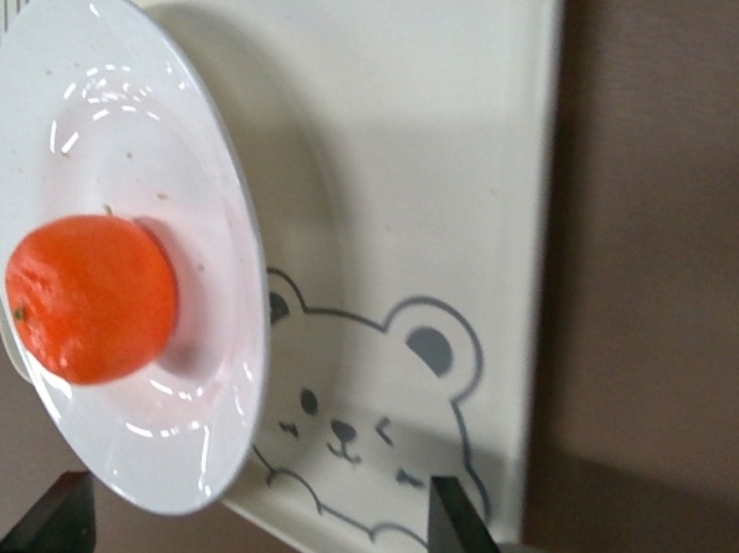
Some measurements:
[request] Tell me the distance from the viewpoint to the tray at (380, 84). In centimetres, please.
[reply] 17.5 centimetres
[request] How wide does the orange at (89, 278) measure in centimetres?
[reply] 6.6 centimetres
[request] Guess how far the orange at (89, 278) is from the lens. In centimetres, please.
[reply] 21.9 centimetres
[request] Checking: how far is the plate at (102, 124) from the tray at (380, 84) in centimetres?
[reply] 13.7 centimetres
